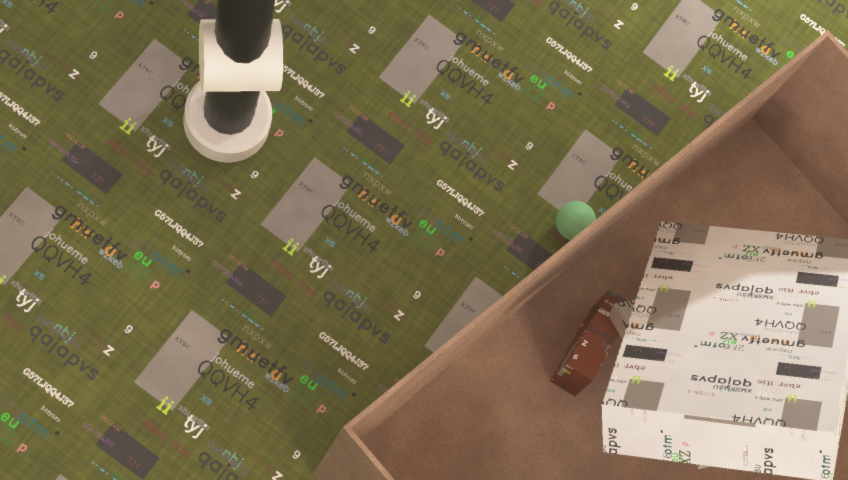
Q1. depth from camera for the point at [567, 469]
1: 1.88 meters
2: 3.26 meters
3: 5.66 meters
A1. 1

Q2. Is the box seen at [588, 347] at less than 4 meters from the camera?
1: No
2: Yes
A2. 2

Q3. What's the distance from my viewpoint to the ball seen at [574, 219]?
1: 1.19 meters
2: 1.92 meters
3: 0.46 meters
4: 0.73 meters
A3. 2

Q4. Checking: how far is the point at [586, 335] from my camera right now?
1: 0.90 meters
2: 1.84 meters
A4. 2

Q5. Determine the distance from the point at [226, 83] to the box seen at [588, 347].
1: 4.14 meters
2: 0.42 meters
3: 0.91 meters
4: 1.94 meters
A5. 2

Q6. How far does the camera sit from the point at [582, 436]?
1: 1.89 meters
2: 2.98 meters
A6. 1

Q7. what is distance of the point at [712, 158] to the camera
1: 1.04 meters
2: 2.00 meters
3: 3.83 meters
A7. 2

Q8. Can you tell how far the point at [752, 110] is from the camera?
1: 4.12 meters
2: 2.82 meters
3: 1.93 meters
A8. 3

